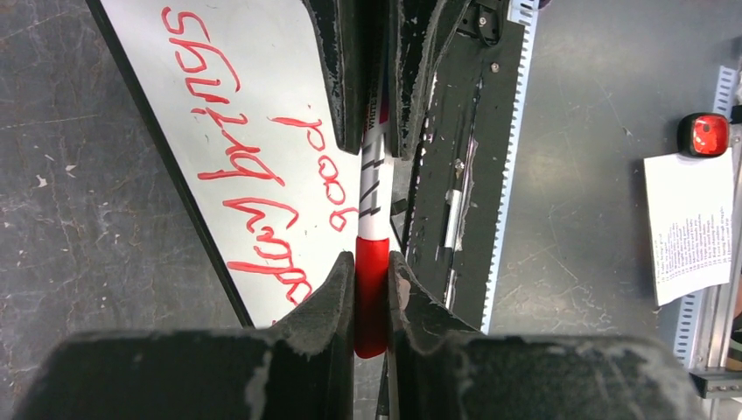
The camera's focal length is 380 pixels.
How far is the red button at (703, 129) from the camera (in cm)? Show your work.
True size: about 6.3 cm
Edges: (703, 113), (703, 157)
Size in the image = 157 - 113 = 44 px
Distance = focal length * true size / size in the image = 380 * 6.3 / 44 = 54.4 cm
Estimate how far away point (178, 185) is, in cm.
22.1
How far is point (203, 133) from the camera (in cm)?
24.1
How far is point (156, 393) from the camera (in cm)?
3.0
